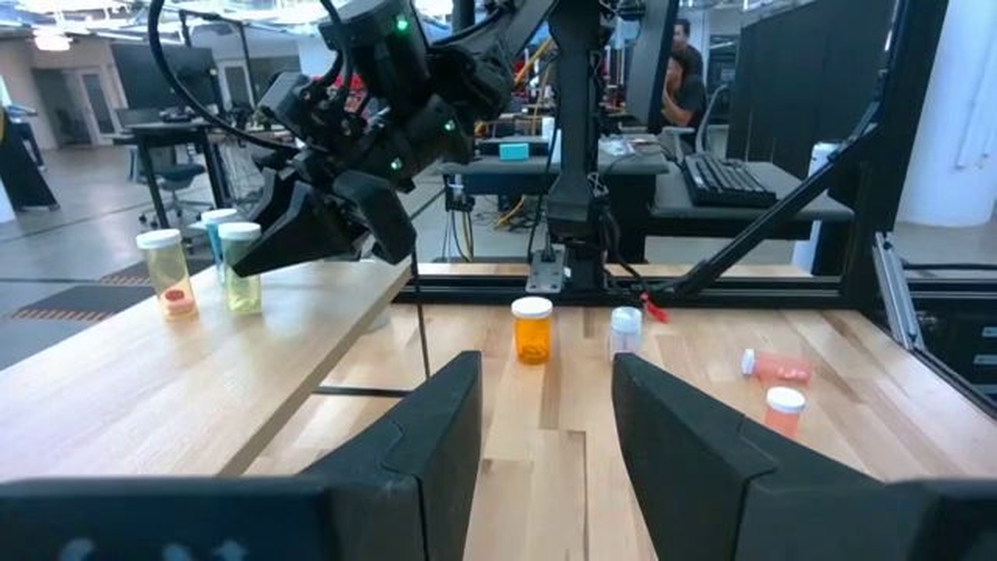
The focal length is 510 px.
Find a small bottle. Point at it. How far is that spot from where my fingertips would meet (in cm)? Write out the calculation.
Where the fingertips would meet: pixel (549, 373), depth ~ 11.0 cm
Small bottle: pixel (531, 309), depth ~ 55.5 cm
Forward = object depth - fingertip depth = 55.5 - 11.0 = 44.5 cm
Right of the fingertips ~ 2.2 cm
Down from the fingertips ~ 0.8 cm
Straight-line distance = sqrt(forward**2 + right**2 + down**2) = sqrt(44.5**2 + 2.2**2 + 0.8**2) = 44.6 cm
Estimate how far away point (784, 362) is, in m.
0.534
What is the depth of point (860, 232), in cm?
62.2
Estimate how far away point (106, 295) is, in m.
2.970
